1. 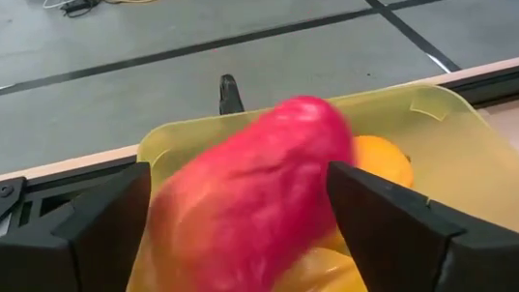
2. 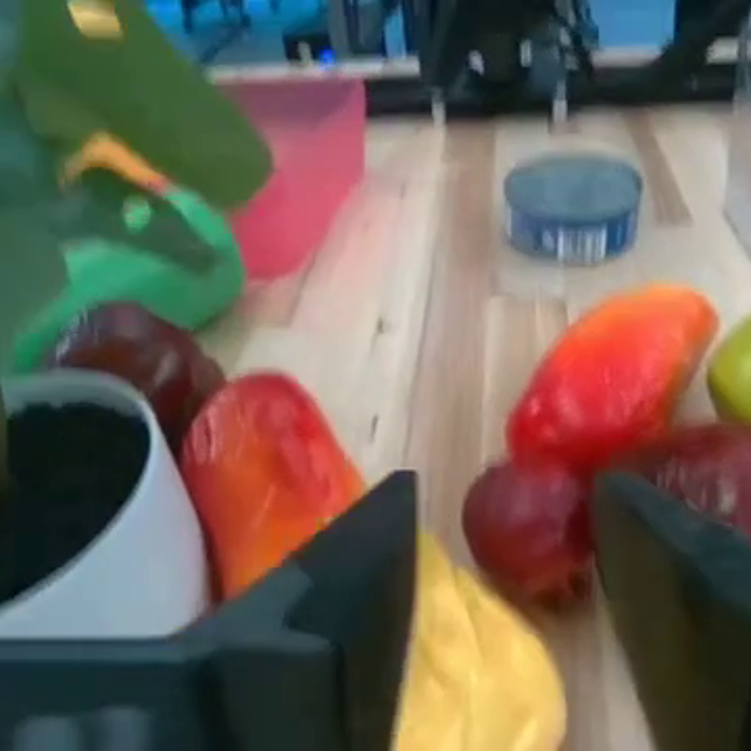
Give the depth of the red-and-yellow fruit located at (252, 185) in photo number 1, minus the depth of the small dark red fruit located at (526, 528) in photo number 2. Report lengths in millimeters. -107
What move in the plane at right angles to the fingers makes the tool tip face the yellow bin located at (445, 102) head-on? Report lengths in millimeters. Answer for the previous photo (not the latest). right by 125; up by 3
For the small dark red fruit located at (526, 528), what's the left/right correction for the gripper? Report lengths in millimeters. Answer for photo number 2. right by 13
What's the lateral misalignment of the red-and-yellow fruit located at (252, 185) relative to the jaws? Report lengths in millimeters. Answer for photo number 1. right by 3
